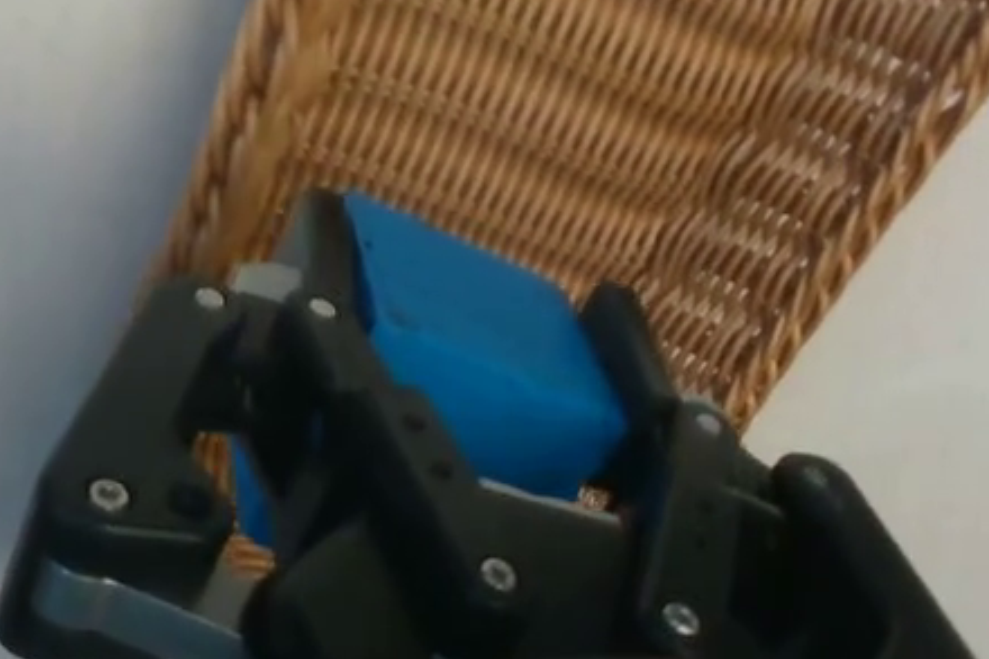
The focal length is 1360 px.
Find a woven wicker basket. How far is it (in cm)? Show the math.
Location: (691, 115)
Endpoints: (194, 174), (924, 174)
Size in pixels = 924 − 194 = 730 px
Actual size ≈ 20.2 cm
Depth = focal length × actual size / size in pixels = 1360 × 20.2 / 730 = 37.6 cm
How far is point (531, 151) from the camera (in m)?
0.41
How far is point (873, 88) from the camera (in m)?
0.38
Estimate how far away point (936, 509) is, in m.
0.54
